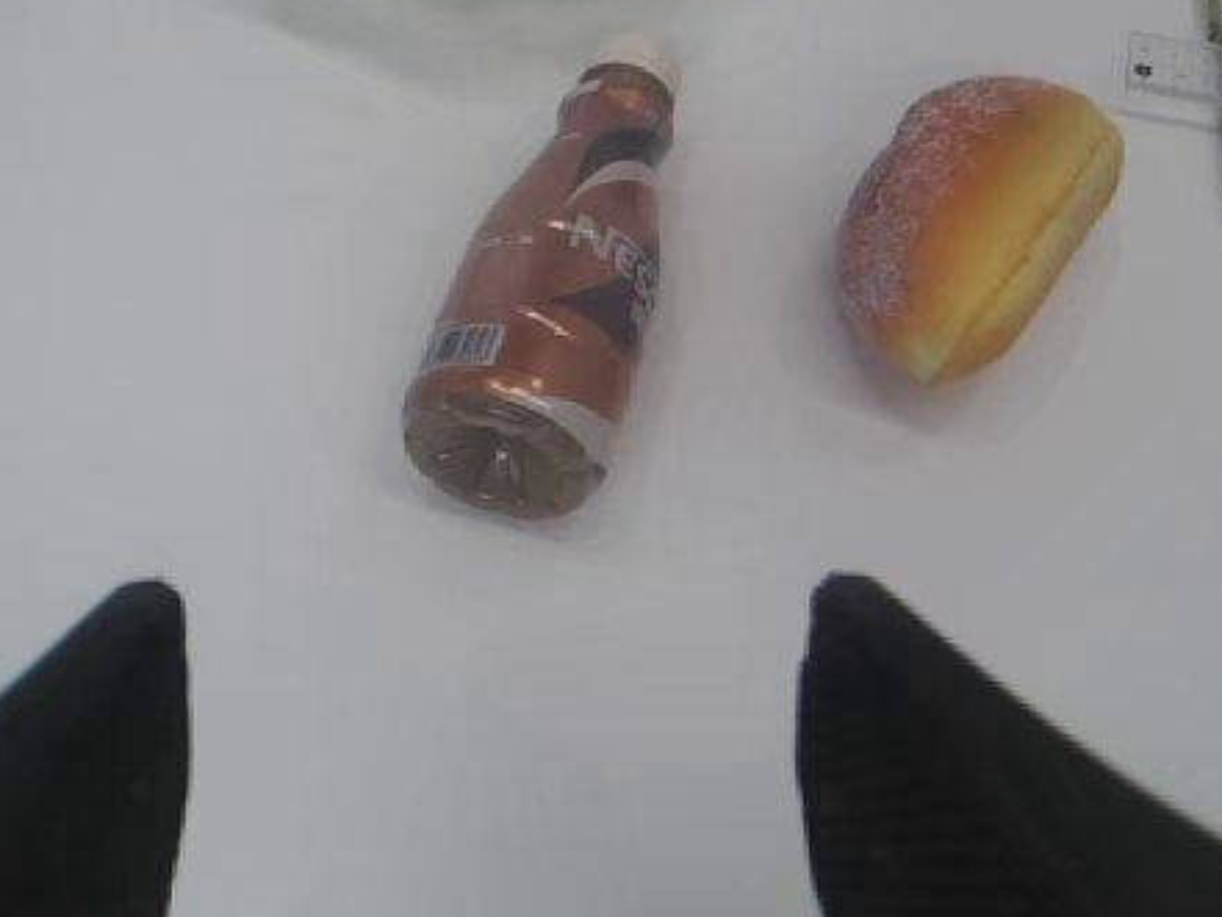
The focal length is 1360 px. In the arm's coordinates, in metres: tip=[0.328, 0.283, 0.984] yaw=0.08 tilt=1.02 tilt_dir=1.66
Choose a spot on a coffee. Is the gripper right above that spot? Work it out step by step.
Coffee: pixel (550, 322)
Going straight down, the gripper lands: below the picture
Offset right in the picture ≈ 0.017 m
Offset up in the picture ≈ 0.165 m
Picture right, in the arm's axes = (cos(yaw), sin(yaw)) = (cos(0.08), sin(0.08)) = (0.997, 0.080)
Picture up, in the arm's axes = (-sin(yaw), cos(yaw)) = (-0.080, 0.997)
Move = offset right × picture right + offset up × picture up = 0.017 × (0.997, 0.080) + 0.165 × (-0.080, 0.997) = (0.004, 0.166) m
Target = tip + move = (0.328, 0.283) + (0.004, 0.166) = (0.332, 0.449) m
Distance to move = √(0.004² + 0.166²) = 0.166 m
Lined up (within 0.02 m)? 0.166 ≥ 0.02, so no
